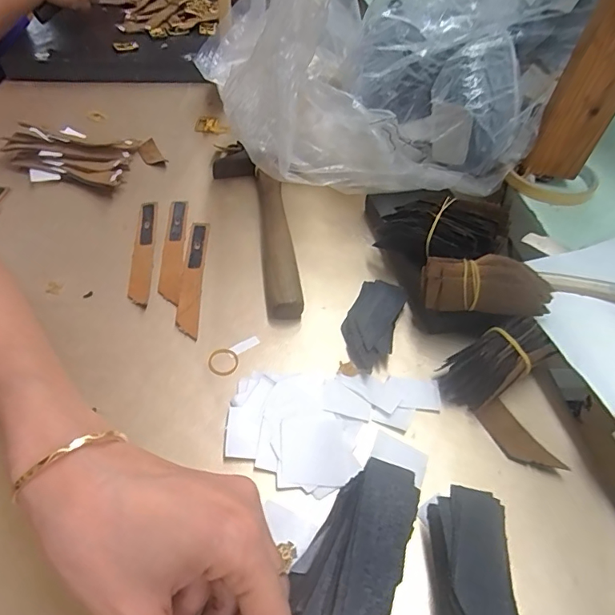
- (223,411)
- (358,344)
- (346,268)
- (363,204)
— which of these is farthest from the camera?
(363,204)

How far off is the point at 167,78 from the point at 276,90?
31.4 centimetres

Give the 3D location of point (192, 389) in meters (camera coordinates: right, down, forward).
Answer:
(-0.075, 0.053, 0.294)

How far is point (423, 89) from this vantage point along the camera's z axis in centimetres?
42.3

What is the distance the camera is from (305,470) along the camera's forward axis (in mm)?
265

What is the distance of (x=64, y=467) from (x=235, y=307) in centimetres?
18.5

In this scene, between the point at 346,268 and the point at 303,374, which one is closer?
the point at 303,374

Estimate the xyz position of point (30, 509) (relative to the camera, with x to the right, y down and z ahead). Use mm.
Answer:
(-109, 79, 177)

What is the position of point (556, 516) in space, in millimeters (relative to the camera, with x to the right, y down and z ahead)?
(137, 115, 266)

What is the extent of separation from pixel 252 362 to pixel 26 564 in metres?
0.162

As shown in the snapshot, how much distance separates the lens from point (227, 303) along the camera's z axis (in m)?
0.352

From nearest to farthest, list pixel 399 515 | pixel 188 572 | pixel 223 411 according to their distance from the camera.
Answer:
pixel 188 572 < pixel 399 515 < pixel 223 411

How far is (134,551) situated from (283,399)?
0.131 m

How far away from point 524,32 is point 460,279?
259 mm

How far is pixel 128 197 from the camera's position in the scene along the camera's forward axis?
420mm

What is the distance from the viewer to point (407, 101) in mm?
428

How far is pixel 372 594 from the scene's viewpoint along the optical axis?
192 mm

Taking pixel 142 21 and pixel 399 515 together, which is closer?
pixel 399 515

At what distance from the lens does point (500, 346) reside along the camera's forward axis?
30.0cm

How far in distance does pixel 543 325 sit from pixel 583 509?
11.1 centimetres

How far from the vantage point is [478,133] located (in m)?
0.409

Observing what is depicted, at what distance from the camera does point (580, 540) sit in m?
0.258

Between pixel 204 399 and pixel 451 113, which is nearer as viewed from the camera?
pixel 204 399
